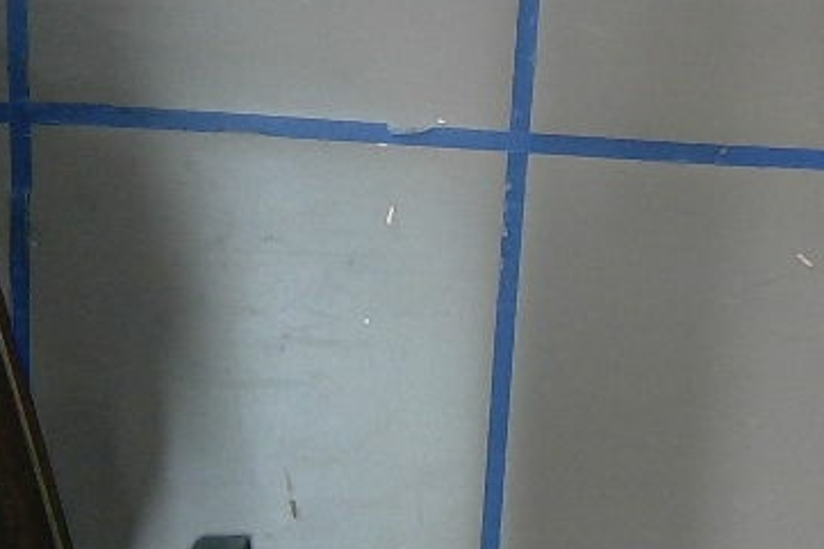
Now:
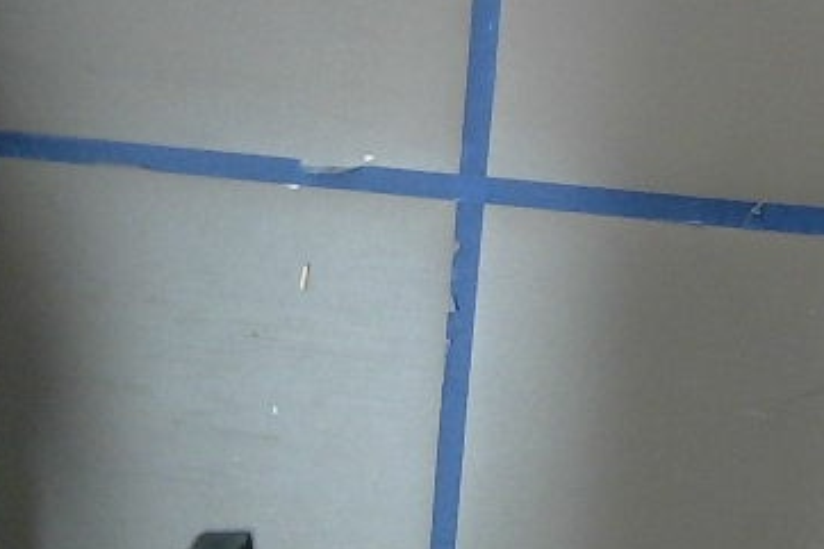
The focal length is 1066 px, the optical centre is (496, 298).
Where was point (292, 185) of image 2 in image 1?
[381, 144]
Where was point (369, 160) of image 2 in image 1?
[442, 123]
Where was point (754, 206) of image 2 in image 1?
[722, 148]
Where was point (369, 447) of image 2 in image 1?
[441, 345]
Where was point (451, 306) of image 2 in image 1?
[504, 232]
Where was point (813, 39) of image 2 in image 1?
[758, 29]
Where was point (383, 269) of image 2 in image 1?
[452, 206]
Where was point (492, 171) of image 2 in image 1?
[534, 129]
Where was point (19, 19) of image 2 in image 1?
[161, 20]
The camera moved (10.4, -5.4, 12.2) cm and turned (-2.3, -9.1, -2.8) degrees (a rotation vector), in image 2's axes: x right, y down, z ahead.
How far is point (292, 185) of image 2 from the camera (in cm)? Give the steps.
In image 1: (381, 144)
Lens distortion: small
Without the rotation = (381, 144) rotated by (2.3, 9.1, 2.8) degrees = (559, 99)
Disparity in x = 559 − 292 = 267 px
Pixels from centre = 559 − 496 = 63 px
Depth = (focal length × move right − pixels from centre × move ahead) ÷ disparity = (1066 × 10.4 − 63 × 12.2) ÷ 267 = (11086.4 − 768.6) ÷ 267 = 10317.8 ÷ 267 = 38.6 cm
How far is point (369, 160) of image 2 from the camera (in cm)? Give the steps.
In image 1: (442, 123)
Lens distortion: small
Without the rotation = (442, 123) rotated by (2.3, 9.1, 2.8) degrees = (622, 79)
Disparity in x = 622 − 369 = 253 px
Pixels from centre = 622 − 496 = 126 px
Depth = (focal length × move right − pixels from centre × move ahead) ÷ disparity = (1066 × 10.4 − 126 × 12.2) ÷ 253 = (11086.4 − 1537.2) ÷ 253 = 9549.2 ÷ 253 = 37.7 cm
